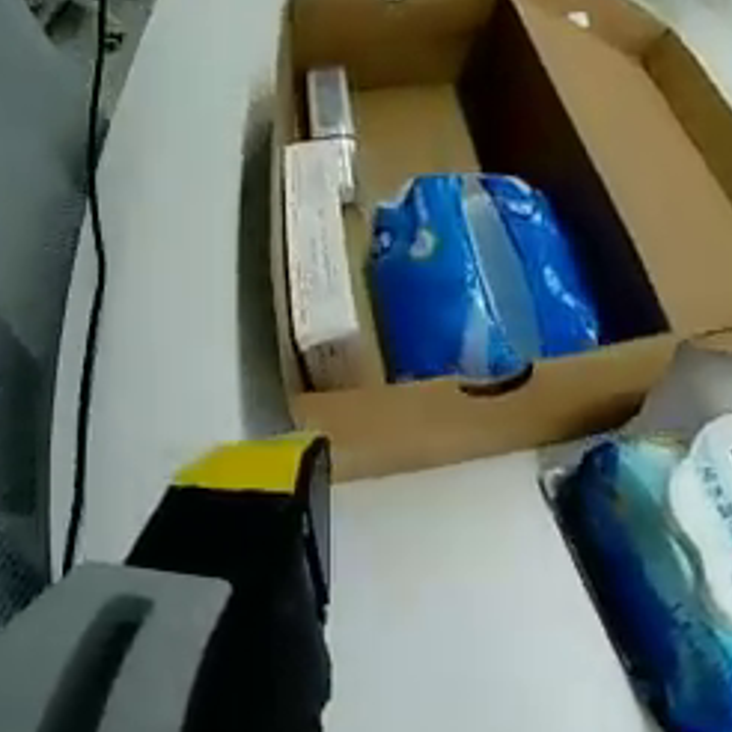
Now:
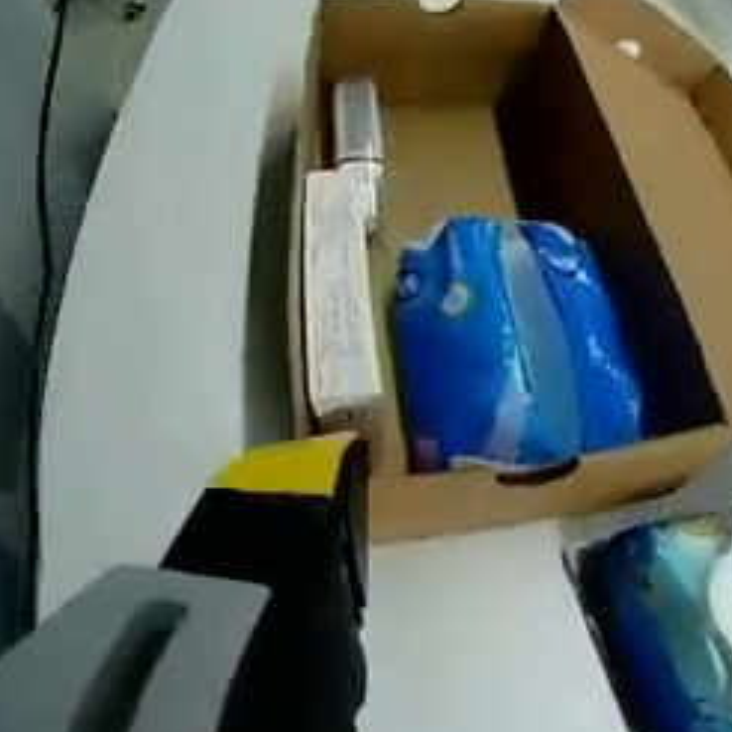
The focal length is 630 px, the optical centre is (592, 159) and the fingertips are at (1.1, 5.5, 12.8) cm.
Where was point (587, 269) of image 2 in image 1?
[543, 212]
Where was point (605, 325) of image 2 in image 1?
[561, 258]
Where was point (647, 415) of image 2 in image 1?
[602, 334]
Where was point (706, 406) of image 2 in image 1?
[653, 319]
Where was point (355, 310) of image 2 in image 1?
[333, 260]
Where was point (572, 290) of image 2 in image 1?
[529, 230]
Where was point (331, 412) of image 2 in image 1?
[314, 346]
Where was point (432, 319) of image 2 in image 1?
[403, 264]
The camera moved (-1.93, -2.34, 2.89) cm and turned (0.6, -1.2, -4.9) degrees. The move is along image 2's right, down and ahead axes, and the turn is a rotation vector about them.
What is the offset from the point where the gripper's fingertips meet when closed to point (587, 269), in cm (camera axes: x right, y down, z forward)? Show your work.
Match in image 1: (543, 212)
Lens distortion: small
With the camera's turn undone = (543, 212) rotated by (-0.6, 1.2, 4.9) degrees = (552, 215)
Shift in y = 215 - 269 = -54 px
Pixels from centre = 215 - 159 = 56 px
Depth = (focal length * move down - pixels from centre * move ahead) / shift = (630 * (-2.34) - 56 * 2.89) / (-54) = (-1474.2 - 161.84) / (-54) = -1636.04 / (-54) = 30.3 cm
Right of the camera = (x - centre x) * depth / focal length = (587 - 592) * 30.3 / 630 = -0.2 cm
Down from the camera = (y - centre y) * depth / focal length = (269 - 159) * 30.3 / 630 = 5.3 cm
Offset = (right, down, depth) - fingertips = (-0.2, 5.3, 30.3) - (1.1, 5.5, 12.8) = (-1.3, -0.2, 17.5) cm
If I closed now, would that point be between the fingertips? no
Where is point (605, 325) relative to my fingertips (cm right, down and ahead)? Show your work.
Match in image 1: (561, 258)
Lens distortion: small
With the camera's turn undone = (561, 258) rotated by (-0.6, 1.2, 4.9) degrees = (566, 262)
Shift in y = 262 - 325 = -63 px
Pixels from centre = 262 - 159 = 103 px
Depth = (focal length * move down - pixels from centre * move ahead) / shift = (630 * (-2.34) - 103 * 2.89) / (-63) = (-1474.2 - 297.67) / (-63) = -1771.87 / (-63) = 28.1 cm
Right of the camera ≈ 0.6 cm
Down from the camera ≈ 7.6 cm
Offset = (right, down, depth) - fingertips = (0.6, 7.6, 28.1) - (1.1, 5.5, 12.8) = (-0.5, 2.1, 15.3) cm
If I closed now, would that point be between the fingertips? no
